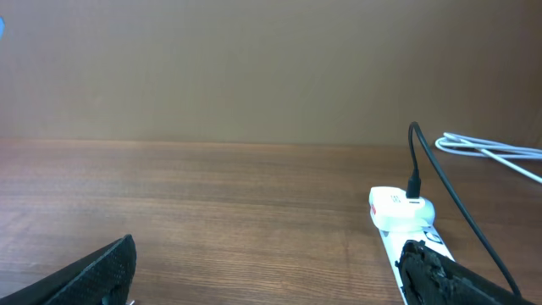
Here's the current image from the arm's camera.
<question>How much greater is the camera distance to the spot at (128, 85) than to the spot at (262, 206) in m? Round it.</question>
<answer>0.19 m</answer>
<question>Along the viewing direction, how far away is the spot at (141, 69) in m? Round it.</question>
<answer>0.60 m</answer>
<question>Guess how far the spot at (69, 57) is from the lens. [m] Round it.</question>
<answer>0.60 m</answer>
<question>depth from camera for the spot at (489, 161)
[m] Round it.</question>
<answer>0.55 m</answer>
